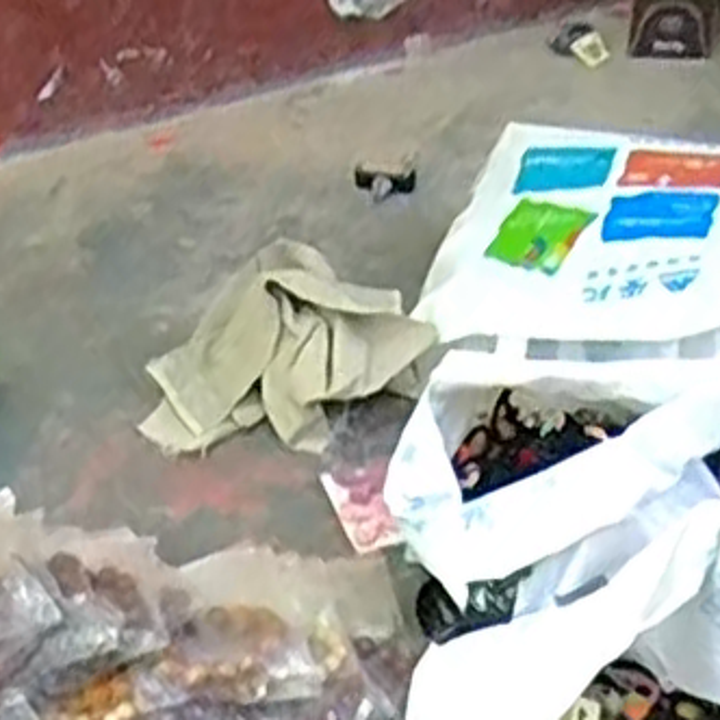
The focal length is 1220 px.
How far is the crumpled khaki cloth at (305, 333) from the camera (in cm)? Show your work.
Edge pixels: (151, 360), (417, 360)
True span ≈ 23.4 cm
Span in the image = 417 - 151 = 266 px
Depth = focal length · true span / span in the image = 1220 · 23.4 / 266 = 107.3 cm
